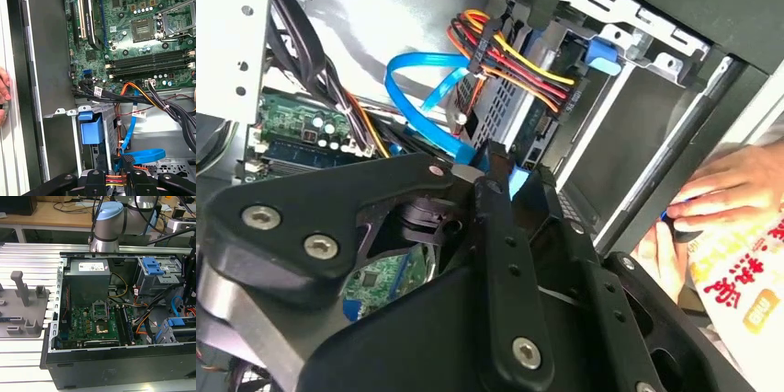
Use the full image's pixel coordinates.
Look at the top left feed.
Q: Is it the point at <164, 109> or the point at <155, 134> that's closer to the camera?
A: The point at <164, 109>.
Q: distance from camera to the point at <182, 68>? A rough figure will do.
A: About 29 cm.
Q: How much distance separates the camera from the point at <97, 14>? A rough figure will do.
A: About 29 cm.
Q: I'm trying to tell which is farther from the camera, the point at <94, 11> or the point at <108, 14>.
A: The point at <108, 14>.
